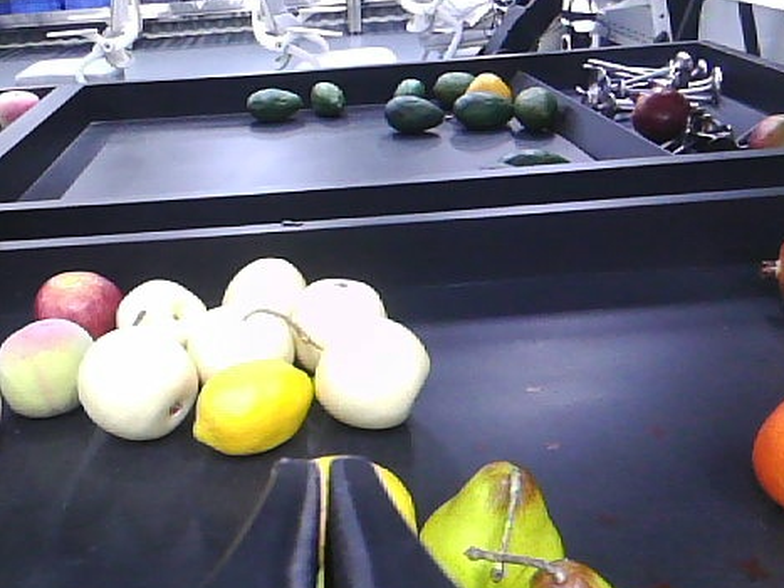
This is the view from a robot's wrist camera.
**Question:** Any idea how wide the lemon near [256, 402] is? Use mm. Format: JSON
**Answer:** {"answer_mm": 79}

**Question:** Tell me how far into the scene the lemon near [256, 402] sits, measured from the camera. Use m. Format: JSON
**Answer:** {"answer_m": 0.578}

